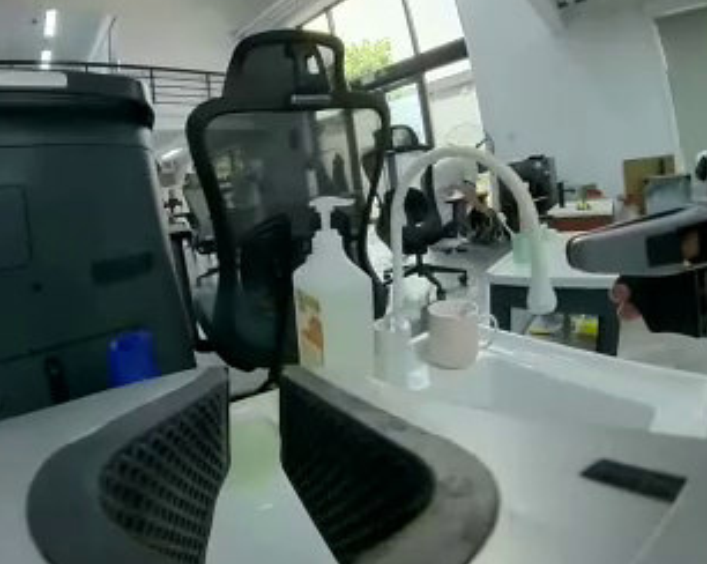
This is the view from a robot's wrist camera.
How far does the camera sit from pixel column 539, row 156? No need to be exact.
436 centimetres
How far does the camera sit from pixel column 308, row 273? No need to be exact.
41 centimetres
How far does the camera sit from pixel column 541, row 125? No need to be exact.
436 centimetres
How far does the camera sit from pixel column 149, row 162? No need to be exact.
55 centimetres
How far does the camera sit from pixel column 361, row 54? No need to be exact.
551 centimetres
